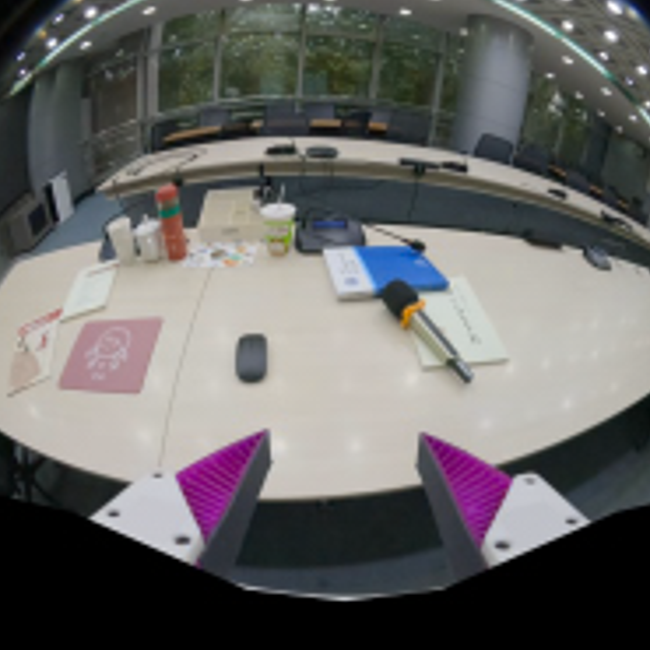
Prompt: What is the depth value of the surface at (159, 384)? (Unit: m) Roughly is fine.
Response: 0.52 meters

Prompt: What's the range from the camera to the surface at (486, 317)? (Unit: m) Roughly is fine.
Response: 0.68 meters

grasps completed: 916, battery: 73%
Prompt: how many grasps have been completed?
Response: 916 grasps

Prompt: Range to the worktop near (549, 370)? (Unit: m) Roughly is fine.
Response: 0.57 meters

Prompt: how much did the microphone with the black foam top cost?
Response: there's no way to tell its price from the photo.

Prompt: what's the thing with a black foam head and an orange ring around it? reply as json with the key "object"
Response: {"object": "microphone"}

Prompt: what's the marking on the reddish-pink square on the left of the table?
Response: a pale line-drawn cartoon figure

